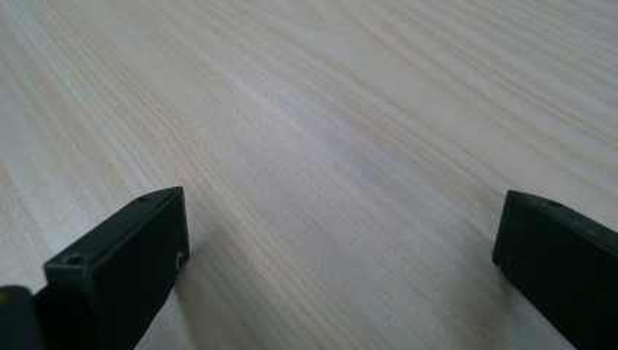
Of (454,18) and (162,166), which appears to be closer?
(162,166)

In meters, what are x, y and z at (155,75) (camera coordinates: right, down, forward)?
(-0.064, -0.042, 0.131)

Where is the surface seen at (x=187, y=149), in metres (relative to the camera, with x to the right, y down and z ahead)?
(-0.044, -0.009, 0.115)

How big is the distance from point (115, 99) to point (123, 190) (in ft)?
0.137

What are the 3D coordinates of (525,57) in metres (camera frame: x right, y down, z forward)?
(0.093, -0.050, 0.135)

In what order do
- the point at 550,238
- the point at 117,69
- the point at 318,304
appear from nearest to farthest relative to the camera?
1. the point at 550,238
2. the point at 318,304
3. the point at 117,69

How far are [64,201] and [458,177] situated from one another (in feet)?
0.440

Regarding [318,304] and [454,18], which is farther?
[454,18]

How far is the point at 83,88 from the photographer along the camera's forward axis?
5.06 inches

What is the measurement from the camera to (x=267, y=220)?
0.102 metres

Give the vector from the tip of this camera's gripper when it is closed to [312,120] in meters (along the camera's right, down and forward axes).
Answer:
(-0.007, -0.027, 0.008)

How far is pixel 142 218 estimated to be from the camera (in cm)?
6.2

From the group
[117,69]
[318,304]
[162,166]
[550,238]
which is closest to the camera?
[550,238]

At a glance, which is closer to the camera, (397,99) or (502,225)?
(502,225)

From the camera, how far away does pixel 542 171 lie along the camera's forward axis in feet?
0.361

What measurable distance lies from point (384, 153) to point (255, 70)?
63 millimetres

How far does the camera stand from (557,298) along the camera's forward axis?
6.9 centimetres

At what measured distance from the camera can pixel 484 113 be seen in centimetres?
12.2

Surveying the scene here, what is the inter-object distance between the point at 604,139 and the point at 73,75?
21.0cm

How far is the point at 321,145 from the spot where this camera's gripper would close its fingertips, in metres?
0.018

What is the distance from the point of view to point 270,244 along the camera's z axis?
9.9 centimetres

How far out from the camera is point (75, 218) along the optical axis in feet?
0.338

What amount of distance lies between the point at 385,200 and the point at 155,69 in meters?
0.108

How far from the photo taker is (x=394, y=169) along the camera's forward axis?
111mm

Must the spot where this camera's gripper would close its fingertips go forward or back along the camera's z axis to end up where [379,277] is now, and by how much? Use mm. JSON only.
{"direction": "back", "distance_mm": 19}

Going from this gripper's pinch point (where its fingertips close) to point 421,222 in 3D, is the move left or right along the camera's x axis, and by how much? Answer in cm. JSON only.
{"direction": "right", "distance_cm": 2.8}

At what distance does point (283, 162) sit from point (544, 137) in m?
0.097
